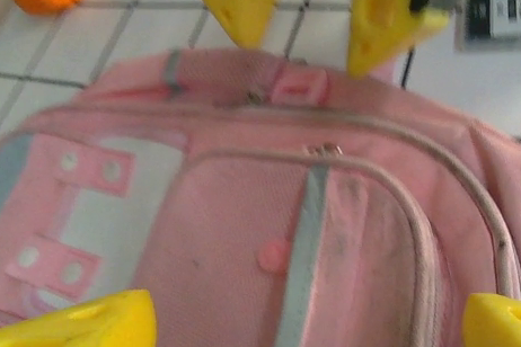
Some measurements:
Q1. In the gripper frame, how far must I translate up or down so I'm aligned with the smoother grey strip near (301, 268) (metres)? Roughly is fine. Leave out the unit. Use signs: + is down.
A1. 0.05

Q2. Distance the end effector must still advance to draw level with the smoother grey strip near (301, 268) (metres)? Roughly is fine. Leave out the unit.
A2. 0.07

